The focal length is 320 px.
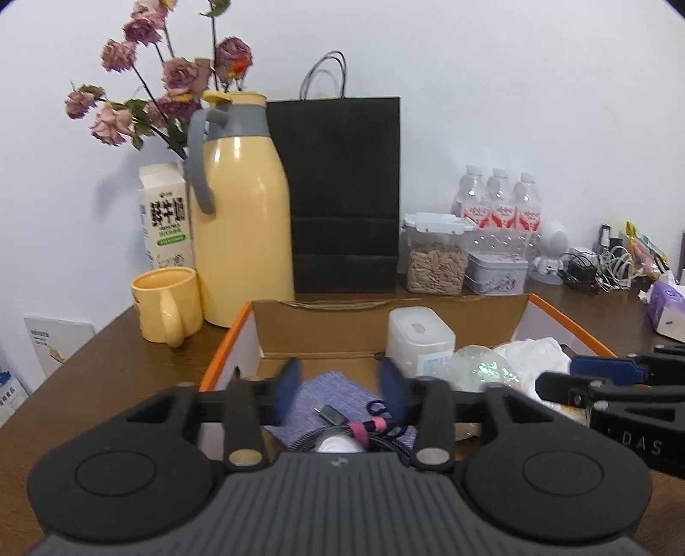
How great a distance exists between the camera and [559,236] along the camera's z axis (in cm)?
56.5

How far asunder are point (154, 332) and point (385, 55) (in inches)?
24.93

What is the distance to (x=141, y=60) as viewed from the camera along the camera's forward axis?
19.35 inches

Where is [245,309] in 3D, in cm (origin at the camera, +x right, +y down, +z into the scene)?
(-9.4, 2.4, 30.5)

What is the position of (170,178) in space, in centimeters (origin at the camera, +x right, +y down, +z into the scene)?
(-28.1, -17.6, 45.2)

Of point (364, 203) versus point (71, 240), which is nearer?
point (364, 203)

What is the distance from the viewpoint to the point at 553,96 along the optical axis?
51.7cm

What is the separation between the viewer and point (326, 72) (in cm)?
52.7

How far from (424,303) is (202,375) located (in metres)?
0.255

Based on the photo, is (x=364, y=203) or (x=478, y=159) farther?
(x=478, y=159)

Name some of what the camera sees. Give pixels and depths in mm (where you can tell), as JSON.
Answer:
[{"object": "pink tie", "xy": [367, 427]}, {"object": "purple cloth", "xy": [329, 385], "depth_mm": 295}, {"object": "white tub", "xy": [420, 337], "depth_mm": 236}, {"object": "black paper bag", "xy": [342, 192], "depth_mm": 505}, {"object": "yellow mug", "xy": [167, 303], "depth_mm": 336}, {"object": "yellow jug", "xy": [240, 213], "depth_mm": 377}]

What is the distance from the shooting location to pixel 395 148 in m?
0.471

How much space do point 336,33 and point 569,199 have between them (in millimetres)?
638

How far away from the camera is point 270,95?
544mm

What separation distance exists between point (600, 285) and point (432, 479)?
2.533 feet

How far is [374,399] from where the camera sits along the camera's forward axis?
0.272 metres

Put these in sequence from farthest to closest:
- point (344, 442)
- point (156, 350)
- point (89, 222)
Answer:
point (89, 222), point (156, 350), point (344, 442)

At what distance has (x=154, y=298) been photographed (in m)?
0.347
